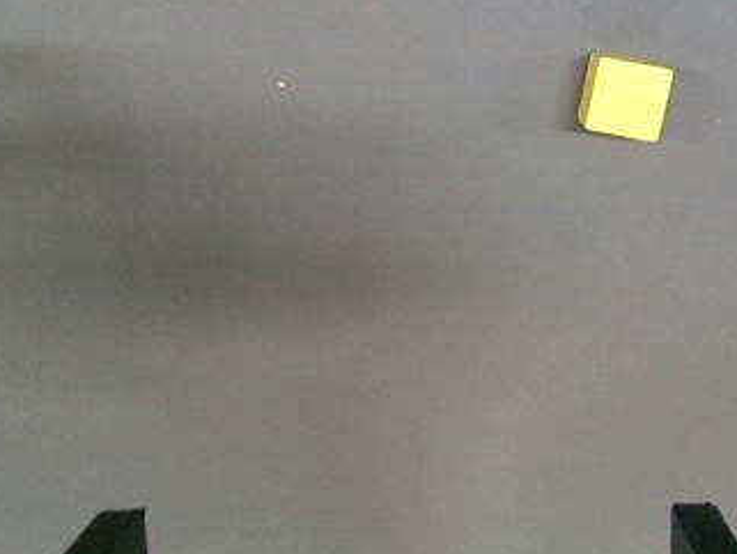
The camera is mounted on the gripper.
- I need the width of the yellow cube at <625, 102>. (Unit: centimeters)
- 5.6 cm
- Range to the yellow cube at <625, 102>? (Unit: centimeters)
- 58.5 cm
